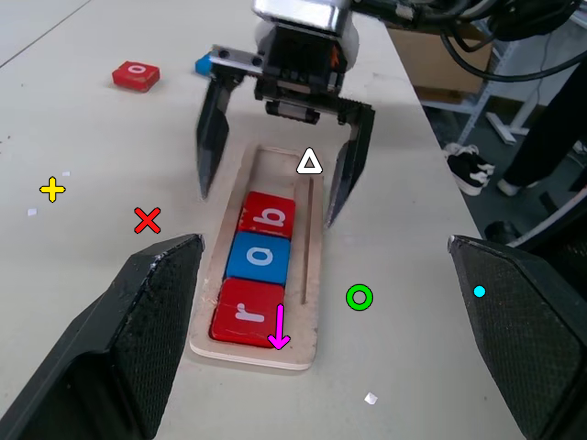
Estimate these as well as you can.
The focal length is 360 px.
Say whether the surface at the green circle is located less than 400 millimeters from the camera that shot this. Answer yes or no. yes
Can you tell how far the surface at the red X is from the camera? 210 millimeters
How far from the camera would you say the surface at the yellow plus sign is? 214 millimeters
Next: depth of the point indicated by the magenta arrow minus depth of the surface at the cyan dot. 83 millimeters
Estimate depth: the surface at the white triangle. 273 millimeters
